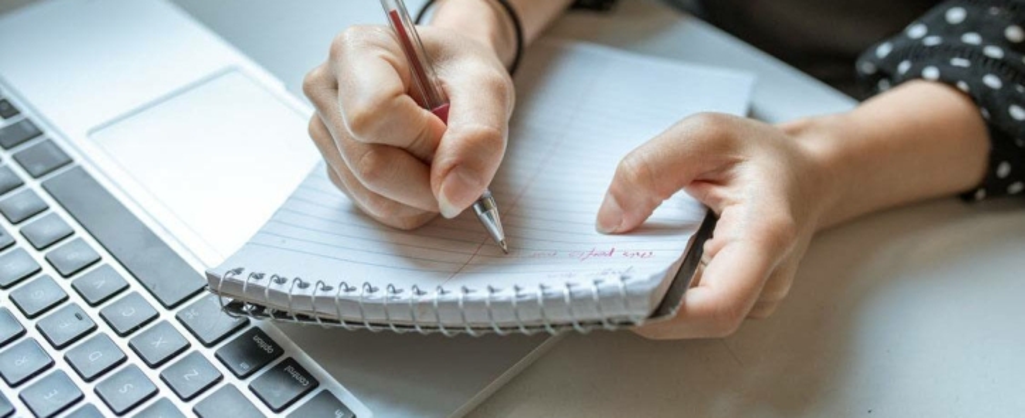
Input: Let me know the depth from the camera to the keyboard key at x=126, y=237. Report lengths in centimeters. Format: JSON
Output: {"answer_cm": 57.3}
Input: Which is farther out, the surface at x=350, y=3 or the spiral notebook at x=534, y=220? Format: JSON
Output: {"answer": "surface at x=350, y=3"}
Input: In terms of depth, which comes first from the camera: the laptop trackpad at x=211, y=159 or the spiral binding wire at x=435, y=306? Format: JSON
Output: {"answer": "spiral binding wire"}
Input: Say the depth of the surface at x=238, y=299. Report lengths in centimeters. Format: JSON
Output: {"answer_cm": 52.6}
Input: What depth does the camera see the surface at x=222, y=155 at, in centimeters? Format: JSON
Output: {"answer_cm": 62.2}
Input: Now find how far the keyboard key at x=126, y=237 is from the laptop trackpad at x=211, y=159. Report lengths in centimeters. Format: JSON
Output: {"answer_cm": 6.2}
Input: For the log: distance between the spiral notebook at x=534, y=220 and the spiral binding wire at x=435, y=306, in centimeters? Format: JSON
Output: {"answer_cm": 8.0}
